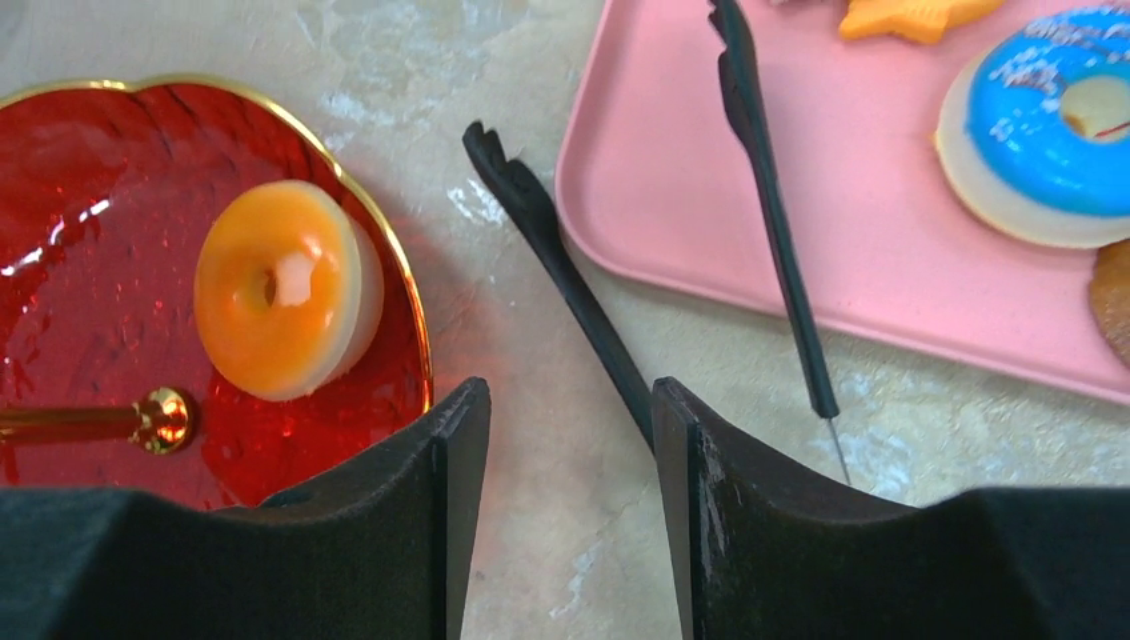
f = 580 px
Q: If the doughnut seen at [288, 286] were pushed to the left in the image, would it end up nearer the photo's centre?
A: No.
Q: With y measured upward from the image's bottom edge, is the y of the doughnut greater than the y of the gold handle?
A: Yes.
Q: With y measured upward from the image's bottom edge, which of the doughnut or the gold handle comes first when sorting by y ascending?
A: The gold handle.
